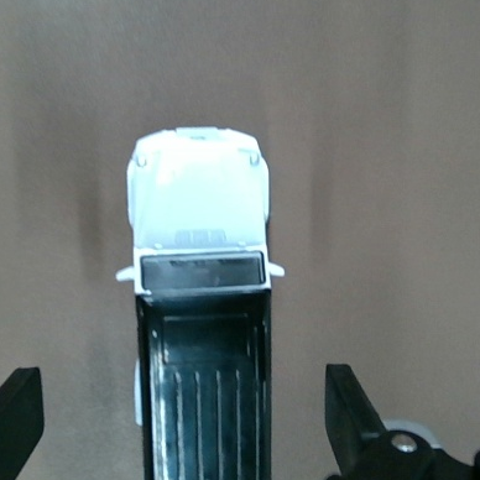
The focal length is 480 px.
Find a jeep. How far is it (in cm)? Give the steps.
Pixel: (198, 313)
Endpoints: (135, 306), (270, 306)
Size in the image = 270 - 135 = 135 px
Actual size ≈ 4.3 cm
Depth = focal length · actual size / size in the image = 480 · 4.3 / 135 = 15.3 cm
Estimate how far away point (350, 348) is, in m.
0.210
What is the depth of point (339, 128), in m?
0.199
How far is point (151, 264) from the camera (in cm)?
15.7
